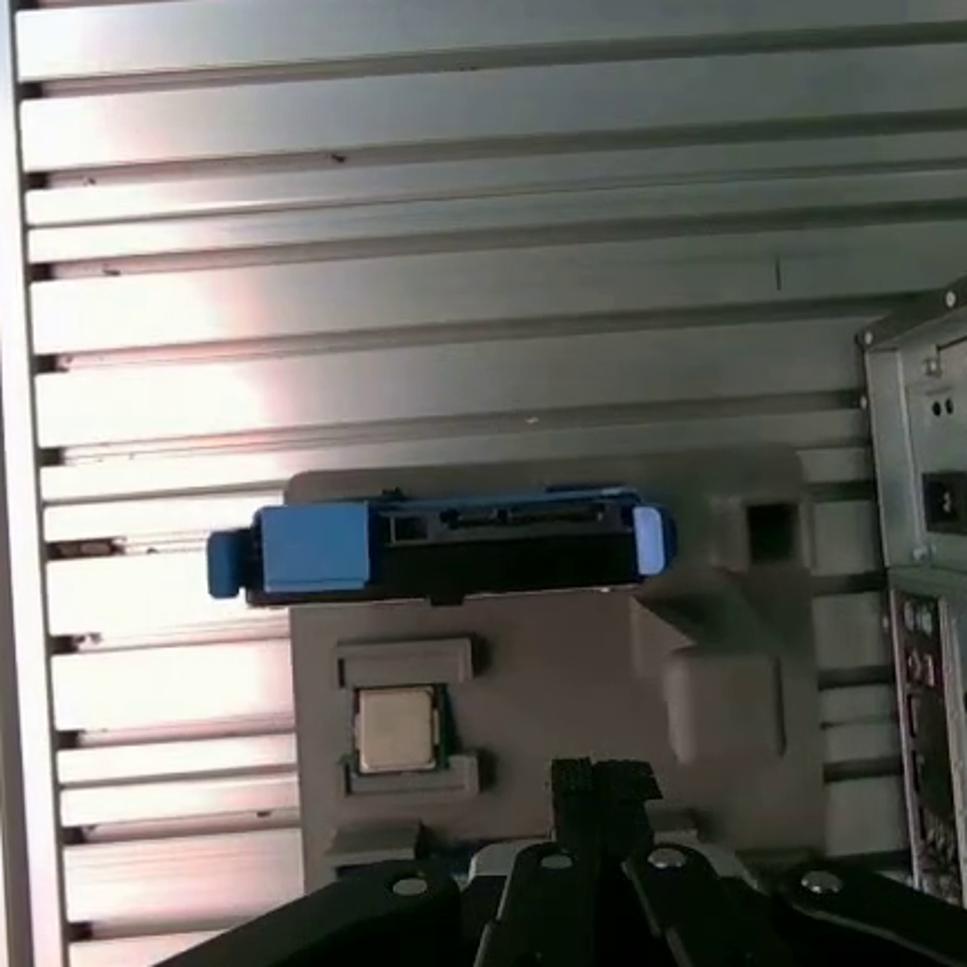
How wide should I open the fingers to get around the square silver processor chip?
1.3 in

